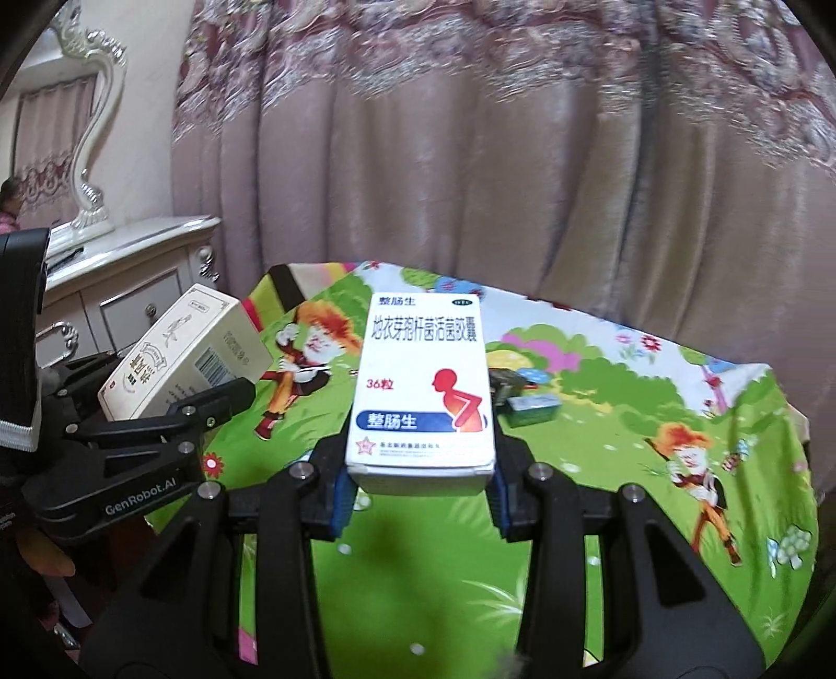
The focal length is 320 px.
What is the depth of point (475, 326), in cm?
10.9
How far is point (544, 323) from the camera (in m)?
0.566
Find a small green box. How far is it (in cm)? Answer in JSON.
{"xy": [535, 409], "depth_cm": 37.4}
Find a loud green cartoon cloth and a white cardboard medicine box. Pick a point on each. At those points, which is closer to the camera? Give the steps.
Loud green cartoon cloth: at (422, 590), depth ≈ 19.6 cm
White cardboard medicine box: at (422, 420), depth ≈ 8.7 cm
Comparison: 8.7 < 19.6
Answer: white cardboard medicine box
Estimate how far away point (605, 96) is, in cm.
32.5
